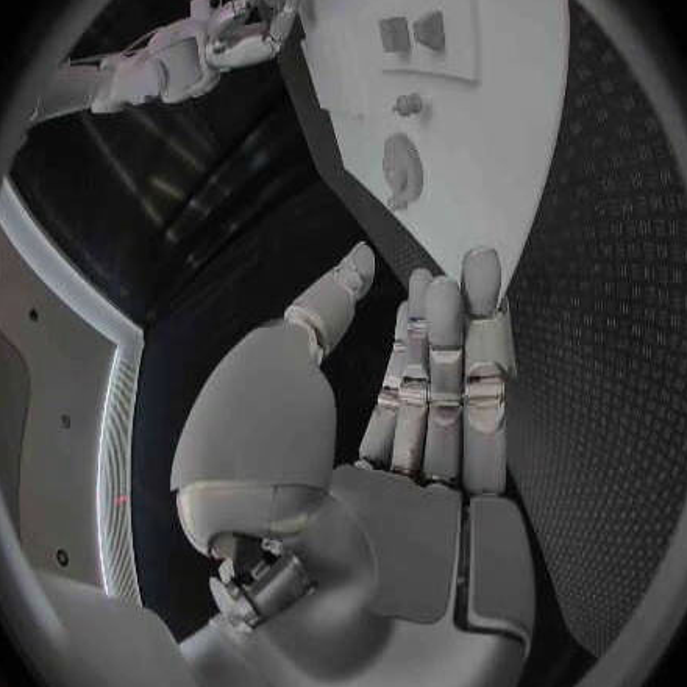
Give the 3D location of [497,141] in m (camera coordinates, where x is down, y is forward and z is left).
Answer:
(-0.097, 0.085, -0.091)

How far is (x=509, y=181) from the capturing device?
0.303 feet

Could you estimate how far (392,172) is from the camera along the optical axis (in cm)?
19.5

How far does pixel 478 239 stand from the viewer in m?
0.15

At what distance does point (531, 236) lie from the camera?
0.313ft

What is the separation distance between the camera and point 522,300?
127 millimetres

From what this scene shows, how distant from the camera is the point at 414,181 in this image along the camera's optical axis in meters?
0.18

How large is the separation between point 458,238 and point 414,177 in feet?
0.21

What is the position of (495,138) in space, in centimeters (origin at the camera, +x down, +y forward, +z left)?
(-9.9, 8.5, -9.0)

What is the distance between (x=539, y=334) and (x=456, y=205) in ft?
0.36

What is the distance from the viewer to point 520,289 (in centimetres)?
12.4

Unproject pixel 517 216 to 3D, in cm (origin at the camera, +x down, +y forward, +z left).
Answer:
(-6.5, 9.9, -11.0)

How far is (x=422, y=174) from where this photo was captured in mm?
178

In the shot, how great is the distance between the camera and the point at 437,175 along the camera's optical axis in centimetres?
16.0

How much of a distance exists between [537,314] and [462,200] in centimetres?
9.3
